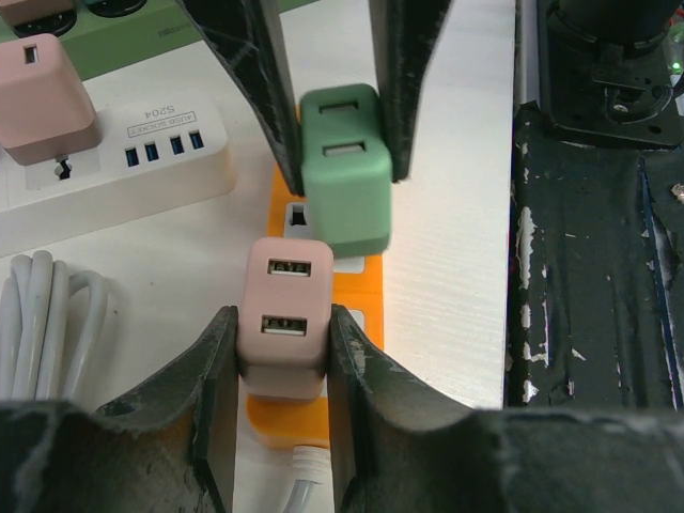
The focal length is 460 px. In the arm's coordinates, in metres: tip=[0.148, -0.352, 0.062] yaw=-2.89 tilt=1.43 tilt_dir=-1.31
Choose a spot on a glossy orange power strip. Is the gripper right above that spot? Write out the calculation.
Glossy orange power strip: pixel (289, 424)
Spot straight below the gripper: (285, 315)
Error right in the picture: about -0.001 m
Error up in the picture: about -0.029 m
Picture right, in the arm's axes = (cos(yaw), sin(yaw)) = (cos(-2.89), sin(-2.89)) = (-0.969, -0.249)
Picture up, in the arm's axes = (-sin(yaw), cos(yaw)) = (0.249, -0.969)
Move = error right * picture right + error up * picture up = -0.001 * (-0.969, -0.249) + (-0.029) * (0.249, -0.969) = (-0.006, 0.028) m
Goal = tip + move = (0.148, -0.352) + (-0.006, 0.028) = (0.142, -0.324) m
Distance to move = sqrt((-0.006)^2 + 0.028^2) = 0.029 m
Lined up (within 0.02 m)? 0.029 >= 0.02, so no
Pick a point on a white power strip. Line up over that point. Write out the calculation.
White power strip: pixel (156, 168)
Spot straight below the gripper: (285, 315)
Error right in the picture: about -0.062 m
Error up in the picture: about 0.085 m
Picture right, in the arm's axes = (cos(yaw), sin(yaw)) = (cos(-2.89), sin(-2.89)) = (-0.969, -0.249)
Picture up, in the arm's axes = (-sin(yaw), cos(yaw)) = (0.249, -0.969)
Move = error right * picture right + error up * picture up = -0.062 * (-0.969, -0.249) + 0.085 * (0.249, -0.969) = (0.081, -0.067) m
Goal = tip + move = (0.148, -0.352) + (0.081, -0.067) = (0.229, -0.419) m
Distance to move = sqrt(0.081^2 + (-0.067)^2) = 0.105 m
Lined up to begin with (within 0.02 m)? 0.105 >= 0.02, so no
